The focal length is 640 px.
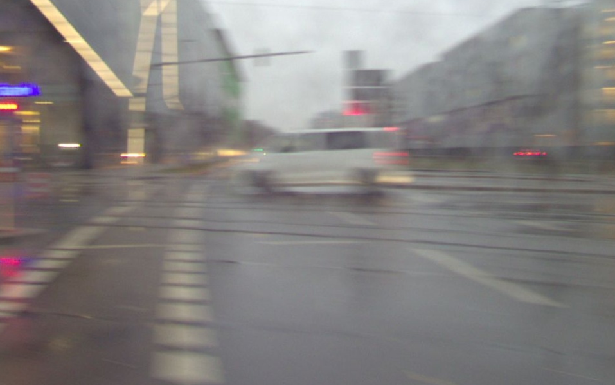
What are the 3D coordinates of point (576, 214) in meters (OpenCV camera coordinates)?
(5.66, 0.42, 13.93)

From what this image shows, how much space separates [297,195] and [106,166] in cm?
2427

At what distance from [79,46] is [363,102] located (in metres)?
15.4

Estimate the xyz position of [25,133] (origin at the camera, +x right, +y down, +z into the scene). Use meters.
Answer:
(-17.16, -3.45, 37.89)

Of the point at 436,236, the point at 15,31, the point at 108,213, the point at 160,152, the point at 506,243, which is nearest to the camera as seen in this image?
the point at 506,243

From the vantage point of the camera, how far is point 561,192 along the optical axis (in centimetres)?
1966

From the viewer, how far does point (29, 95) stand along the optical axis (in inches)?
1491

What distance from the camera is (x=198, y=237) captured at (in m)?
10.1

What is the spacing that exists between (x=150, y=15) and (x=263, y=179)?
3868cm

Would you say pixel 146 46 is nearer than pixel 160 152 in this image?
Yes

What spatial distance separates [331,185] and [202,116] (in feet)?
103

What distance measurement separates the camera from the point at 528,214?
13.9 m

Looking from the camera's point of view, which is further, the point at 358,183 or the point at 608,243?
the point at 358,183

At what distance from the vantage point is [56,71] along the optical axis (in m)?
40.8

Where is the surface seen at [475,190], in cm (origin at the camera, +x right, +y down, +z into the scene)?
(524, -8, 2049)

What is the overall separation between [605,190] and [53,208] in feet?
51.0

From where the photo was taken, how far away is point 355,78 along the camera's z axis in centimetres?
3174

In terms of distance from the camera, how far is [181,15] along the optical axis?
71.5 metres

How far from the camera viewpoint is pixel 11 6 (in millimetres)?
29631

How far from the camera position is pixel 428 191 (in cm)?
2059

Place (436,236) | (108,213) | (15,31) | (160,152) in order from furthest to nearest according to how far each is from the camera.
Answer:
(160,152)
(15,31)
(108,213)
(436,236)

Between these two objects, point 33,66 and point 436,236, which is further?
point 33,66

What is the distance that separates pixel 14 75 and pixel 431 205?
41929 mm
